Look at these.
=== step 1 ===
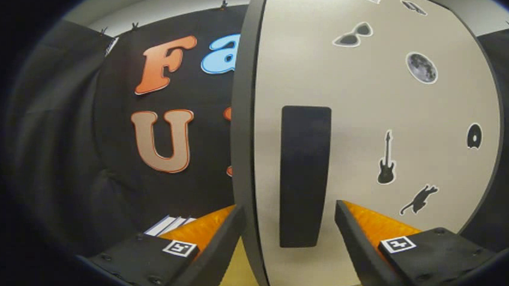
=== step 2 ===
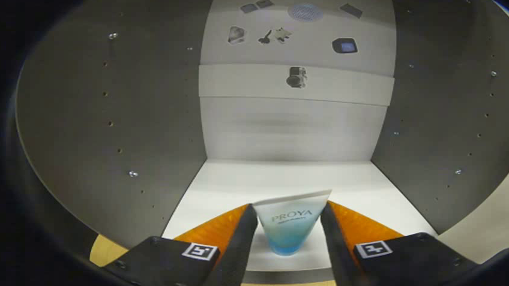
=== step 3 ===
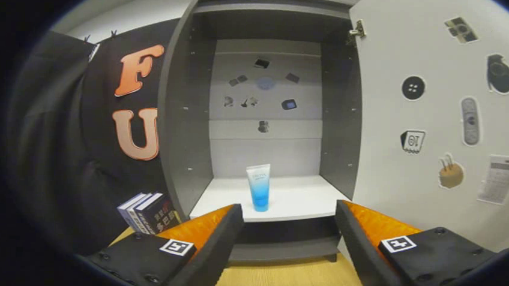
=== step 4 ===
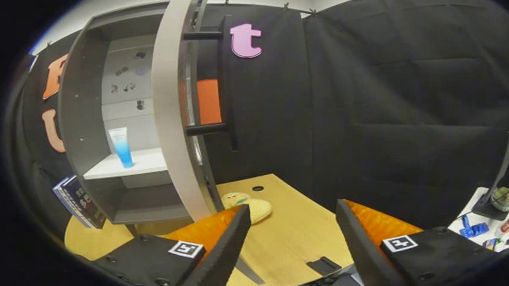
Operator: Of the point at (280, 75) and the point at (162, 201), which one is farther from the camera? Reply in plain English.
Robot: Comparing the point at (280, 75) and the point at (162, 201), the more distant object is the point at (280, 75).
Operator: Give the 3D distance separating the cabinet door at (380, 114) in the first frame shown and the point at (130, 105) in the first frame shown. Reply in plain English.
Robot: Between the cabinet door at (380, 114) in the first frame shown and the point at (130, 105) in the first frame shown, the distance is 0.919 metres.
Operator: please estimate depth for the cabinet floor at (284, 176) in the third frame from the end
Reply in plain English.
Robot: In camera coordinates, the cabinet floor at (284, 176) in the third frame from the end has a depth of 0.350 metres.
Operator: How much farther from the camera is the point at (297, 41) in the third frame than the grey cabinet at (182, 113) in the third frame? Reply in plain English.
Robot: The depth of the point at (297, 41) in the third frame minus the depth of the grey cabinet at (182, 113) in the third frame comes out to 0.207 metres.
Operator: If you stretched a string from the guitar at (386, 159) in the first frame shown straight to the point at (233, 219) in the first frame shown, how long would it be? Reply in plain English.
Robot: The direct distance between the guitar at (386, 159) in the first frame shown and the point at (233, 219) in the first frame shown works out to 0.153 metres.
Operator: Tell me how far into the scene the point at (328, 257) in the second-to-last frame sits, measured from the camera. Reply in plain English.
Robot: The camera depth at the point at (328, 257) in the second-to-last frame is 0.460 metres.
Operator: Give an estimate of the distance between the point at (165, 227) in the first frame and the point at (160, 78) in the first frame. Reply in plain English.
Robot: The distance from the point at (165, 227) in the first frame to the point at (160, 78) in the first frame is 0.647 metres.
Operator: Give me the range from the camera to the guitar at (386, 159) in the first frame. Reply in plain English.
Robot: The guitar at (386, 159) in the first frame sits 0.159 metres from the camera.
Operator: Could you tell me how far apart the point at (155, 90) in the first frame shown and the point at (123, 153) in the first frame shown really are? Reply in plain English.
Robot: In the real scene, the point at (155, 90) in the first frame shown and the point at (123, 153) in the first frame shown are separated by 0.345 metres, point to point.
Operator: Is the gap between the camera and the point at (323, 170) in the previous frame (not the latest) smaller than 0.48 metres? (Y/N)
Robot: N
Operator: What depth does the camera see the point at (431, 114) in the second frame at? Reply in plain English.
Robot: The estimated depth of the point at (431, 114) in the second frame from the camera is 0.197 metres.
